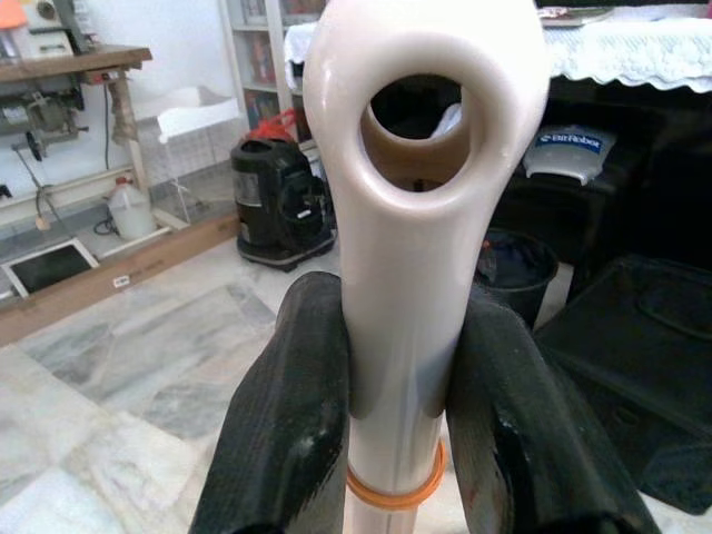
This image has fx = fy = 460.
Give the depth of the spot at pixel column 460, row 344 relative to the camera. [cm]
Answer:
8.1 cm
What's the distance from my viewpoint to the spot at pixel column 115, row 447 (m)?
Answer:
0.962 m
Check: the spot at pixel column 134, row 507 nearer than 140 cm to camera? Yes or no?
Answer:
yes
